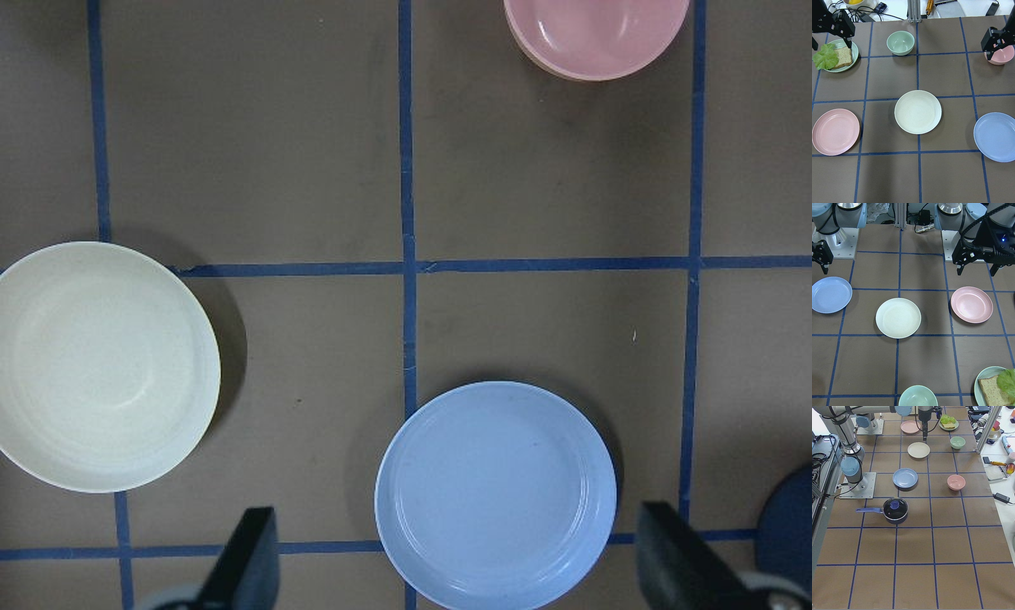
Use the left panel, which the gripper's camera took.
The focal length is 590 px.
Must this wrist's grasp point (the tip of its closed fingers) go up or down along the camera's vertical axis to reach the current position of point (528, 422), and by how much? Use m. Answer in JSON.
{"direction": "down", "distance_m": 0.042}

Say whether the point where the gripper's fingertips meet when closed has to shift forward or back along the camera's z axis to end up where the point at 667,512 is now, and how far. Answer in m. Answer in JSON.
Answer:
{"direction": "back", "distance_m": 0.022}

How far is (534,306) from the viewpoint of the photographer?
49.8 centimetres

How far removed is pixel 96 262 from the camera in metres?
0.464

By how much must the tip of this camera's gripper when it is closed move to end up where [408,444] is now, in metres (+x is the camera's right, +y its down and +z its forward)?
(-0.011, 0.059, 0.333)

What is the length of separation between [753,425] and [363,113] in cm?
42.7

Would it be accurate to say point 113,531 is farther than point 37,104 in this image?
Yes

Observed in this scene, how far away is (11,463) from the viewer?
49.7 centimetres

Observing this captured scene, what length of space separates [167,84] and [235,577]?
45.4cm

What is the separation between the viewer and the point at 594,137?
19.08 inches

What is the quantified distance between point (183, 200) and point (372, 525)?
317 millimetres

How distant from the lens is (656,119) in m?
0.484

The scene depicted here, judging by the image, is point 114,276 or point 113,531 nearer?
point 114,276

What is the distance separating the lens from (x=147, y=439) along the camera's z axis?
491 millimetres

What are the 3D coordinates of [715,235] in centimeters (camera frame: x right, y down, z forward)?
(25.9, -5.8, 49.6)

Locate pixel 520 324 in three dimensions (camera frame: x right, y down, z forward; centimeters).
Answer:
(9.5, 1.7, 49.9)

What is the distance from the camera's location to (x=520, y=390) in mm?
489

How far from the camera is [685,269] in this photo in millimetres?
498

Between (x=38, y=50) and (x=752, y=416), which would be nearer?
(x=38, y=50)

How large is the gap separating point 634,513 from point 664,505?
0.422 m

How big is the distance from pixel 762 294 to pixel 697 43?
215mm

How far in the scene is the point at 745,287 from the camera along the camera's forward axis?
50.1cm

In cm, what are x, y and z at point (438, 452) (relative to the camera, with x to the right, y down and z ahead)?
(2.5, 12.5, 50.2)

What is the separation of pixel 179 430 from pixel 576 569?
0.354 m

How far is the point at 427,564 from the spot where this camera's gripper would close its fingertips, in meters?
0.386
